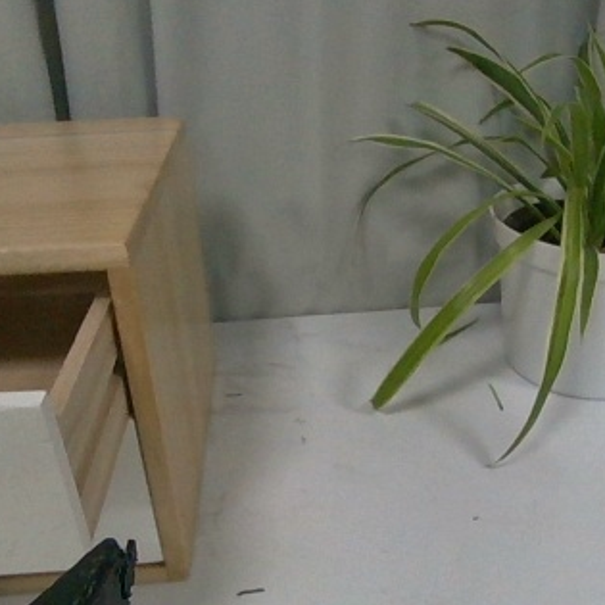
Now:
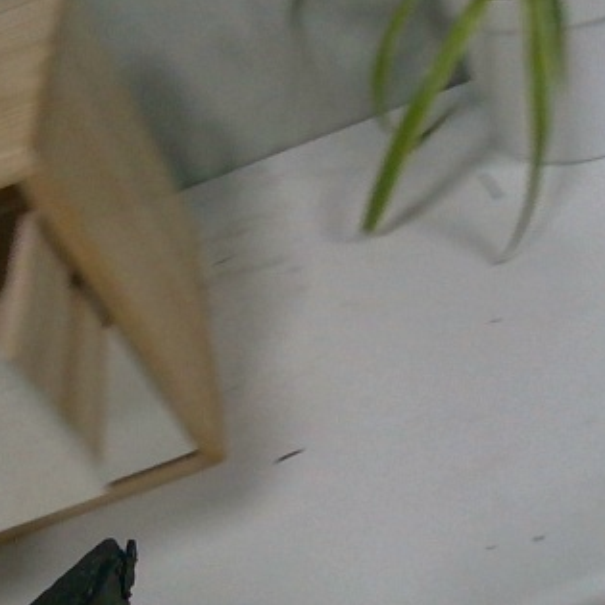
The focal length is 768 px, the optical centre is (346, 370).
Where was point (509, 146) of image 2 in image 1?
[521, 367]
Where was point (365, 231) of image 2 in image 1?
[374, 405]
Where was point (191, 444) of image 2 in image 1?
[161, 554]
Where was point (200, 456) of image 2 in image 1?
[167, 568]
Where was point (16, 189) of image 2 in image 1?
[104, 274]
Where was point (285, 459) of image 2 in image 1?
[245, 594]
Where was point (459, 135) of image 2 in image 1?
[477, 346]
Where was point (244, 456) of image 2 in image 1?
[207, 580]
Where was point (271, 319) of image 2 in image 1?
[266, 460]
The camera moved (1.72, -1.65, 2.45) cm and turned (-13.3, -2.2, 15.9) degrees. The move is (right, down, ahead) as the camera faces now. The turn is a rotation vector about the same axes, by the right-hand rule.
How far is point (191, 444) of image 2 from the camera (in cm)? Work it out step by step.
Same point in image 1: (161, 554)
Lens distortion: small
Corrected for the turn = (161, 554) rotated by (13.3, 2.2, -15.9) degrees = (228, 411)
Disparity in x = 228 - 191 = 37 px
Pixels from centre = 228 - 346 = -118 px
Depth = (focal length * move right - pixels from centre * move ahead) / disparity = (768 * 1.72 - (-118) * 2.45) / 37 = (1320.96 - (-289.1)) / 37 = 1610.06 / 37 = 43.5 cm
